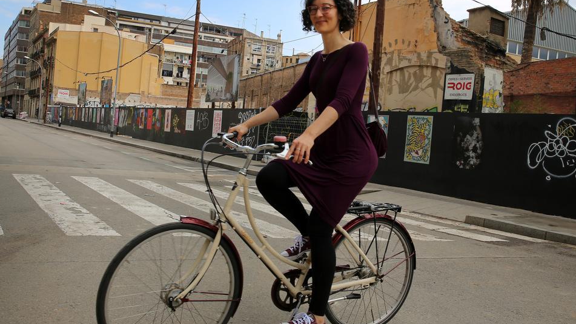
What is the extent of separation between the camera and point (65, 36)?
224 ft

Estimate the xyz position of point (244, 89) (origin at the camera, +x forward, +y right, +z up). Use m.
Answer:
(41.82, -3.52, 5.81)

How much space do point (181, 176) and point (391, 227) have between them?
33.1ft

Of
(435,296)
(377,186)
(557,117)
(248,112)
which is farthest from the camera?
(248,112)

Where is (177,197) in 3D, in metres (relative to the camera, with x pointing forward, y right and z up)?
(8.88, -1.90, -0.61)

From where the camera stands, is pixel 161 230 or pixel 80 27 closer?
pixel 161 230

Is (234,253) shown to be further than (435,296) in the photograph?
No

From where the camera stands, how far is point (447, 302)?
4172 mm

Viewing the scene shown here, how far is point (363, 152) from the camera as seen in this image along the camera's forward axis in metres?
2.88

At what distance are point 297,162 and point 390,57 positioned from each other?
2206 cm

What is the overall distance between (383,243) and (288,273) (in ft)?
2.69

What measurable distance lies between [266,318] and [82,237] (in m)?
2.86

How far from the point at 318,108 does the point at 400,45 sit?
21181mm

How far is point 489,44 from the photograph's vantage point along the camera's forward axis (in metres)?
22.5

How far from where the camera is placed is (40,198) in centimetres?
773

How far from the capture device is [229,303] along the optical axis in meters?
2.83

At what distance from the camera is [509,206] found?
38.3ft

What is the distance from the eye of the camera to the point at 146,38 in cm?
7851

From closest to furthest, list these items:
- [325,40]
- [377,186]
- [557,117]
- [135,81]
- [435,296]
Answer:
[325,40] < [435,296] < [557,117] < [377,186] < [135,81]

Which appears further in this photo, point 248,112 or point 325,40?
point 248,112

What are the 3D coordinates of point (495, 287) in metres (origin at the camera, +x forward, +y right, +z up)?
(4.80, 1.92, -1.16)

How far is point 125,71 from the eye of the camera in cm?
6832

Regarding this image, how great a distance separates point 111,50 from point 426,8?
56.3 m
